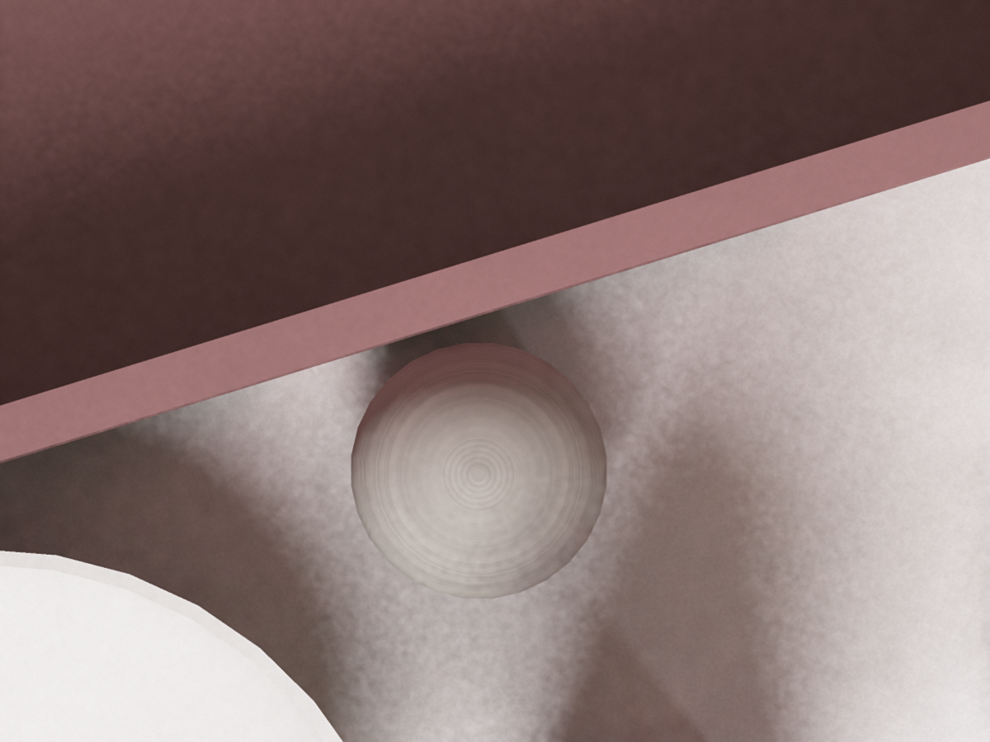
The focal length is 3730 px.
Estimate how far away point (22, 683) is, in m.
0.788
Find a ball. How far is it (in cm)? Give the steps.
Position in the image: (478, 471)
Edges: (351, 470), (606, 470)
Apparent size = 606 - 351 = 255 px
Physical size: about 5.2 cm
Distance from the camera = focal length * physical size / apparent size = 3730 * 5.2 / 255 = 76.1 cm
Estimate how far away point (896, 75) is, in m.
0.795
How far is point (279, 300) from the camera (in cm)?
79.6
